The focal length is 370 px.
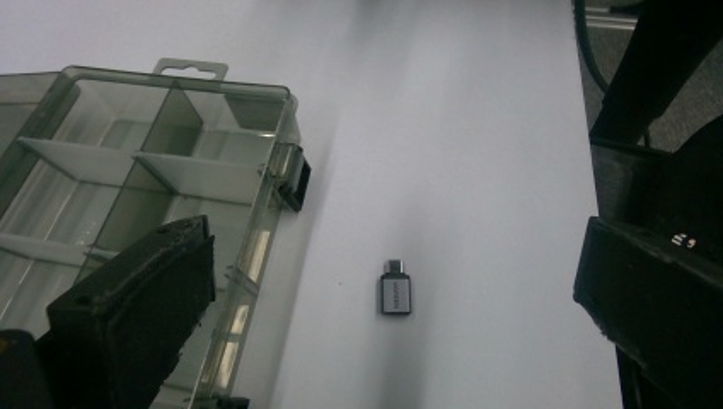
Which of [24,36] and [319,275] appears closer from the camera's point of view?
[319,275]

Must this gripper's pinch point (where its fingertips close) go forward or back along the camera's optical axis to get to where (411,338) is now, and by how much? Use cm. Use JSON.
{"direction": "forward", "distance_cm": 6.3}

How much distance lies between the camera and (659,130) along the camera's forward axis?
963 mm

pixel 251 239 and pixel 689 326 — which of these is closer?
pixel 689 326

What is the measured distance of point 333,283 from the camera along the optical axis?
0.189 metres

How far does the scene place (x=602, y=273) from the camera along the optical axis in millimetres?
82

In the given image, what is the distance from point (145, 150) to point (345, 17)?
173 millimetres

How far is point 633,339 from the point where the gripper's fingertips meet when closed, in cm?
6.3

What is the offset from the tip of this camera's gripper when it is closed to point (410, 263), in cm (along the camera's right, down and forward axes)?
(1.6, 2.3, 7.9)

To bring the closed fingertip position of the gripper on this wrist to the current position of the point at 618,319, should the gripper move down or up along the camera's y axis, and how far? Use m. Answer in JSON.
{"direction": "down", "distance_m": 0.017}

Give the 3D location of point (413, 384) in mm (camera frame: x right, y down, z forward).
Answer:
(24, 82, 169)

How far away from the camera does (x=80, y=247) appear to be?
6.18 inches

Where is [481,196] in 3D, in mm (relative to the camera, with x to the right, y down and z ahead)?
(67, -4, 207)

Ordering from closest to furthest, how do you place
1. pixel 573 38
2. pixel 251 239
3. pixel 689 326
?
pixel 689 326 < pixel 251 239 < pixel 573 38

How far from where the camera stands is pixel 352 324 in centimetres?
18.1

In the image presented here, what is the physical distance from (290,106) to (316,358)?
0.412 feet

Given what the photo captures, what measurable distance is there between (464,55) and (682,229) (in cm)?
17.5

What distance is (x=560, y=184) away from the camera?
0.208 meters

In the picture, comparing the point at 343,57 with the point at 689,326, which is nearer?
the point at 689,326

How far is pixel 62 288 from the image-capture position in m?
0.190

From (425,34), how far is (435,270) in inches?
6.69

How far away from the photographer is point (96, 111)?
0.224m

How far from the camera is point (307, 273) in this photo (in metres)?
0.192

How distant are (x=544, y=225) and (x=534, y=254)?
0.059 ft

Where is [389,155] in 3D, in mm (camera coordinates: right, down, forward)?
(17, -29, 220)

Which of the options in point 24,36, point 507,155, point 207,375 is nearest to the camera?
point 207,375

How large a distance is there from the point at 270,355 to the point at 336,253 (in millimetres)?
59
